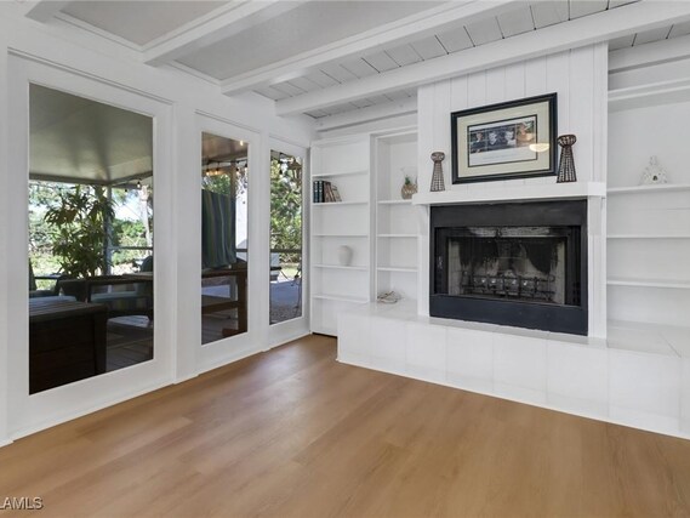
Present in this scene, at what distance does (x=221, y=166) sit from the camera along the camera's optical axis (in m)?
3.35

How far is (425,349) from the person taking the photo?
299cm

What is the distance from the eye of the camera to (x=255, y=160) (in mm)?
3641

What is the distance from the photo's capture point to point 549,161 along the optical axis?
8.94ft

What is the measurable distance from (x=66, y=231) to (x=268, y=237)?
1.72 metres

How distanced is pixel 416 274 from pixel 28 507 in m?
3.27

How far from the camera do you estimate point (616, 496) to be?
1633 millimetres

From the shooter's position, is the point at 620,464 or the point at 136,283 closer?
the point at 620,464

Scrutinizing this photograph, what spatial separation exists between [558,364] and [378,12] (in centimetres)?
252

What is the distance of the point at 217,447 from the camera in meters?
2.02

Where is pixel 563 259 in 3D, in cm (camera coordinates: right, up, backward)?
(163, 0, -279)

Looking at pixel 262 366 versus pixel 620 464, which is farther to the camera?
pixel 262 366

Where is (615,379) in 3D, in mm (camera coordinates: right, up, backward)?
(1670, -741, -2306)

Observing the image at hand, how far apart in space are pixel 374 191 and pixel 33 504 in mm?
3314

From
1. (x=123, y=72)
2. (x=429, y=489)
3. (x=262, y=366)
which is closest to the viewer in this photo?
(x=429, y=489)

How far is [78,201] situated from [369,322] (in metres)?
2.30

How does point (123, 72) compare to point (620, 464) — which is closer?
point (620, 464)

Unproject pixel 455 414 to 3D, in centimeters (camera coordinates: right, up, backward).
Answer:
(71, -100, -241)

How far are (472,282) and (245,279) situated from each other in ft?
6.83

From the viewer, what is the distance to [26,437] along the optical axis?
2101 millimetres

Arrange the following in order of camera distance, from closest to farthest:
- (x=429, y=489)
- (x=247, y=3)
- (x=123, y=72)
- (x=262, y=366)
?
(x=429, y=489)
(x=247, y=3)
(x=123, y=72)
(x=262, y=366)

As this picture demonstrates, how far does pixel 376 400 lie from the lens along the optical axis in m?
2.61

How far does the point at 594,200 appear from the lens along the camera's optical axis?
2554 millimetres
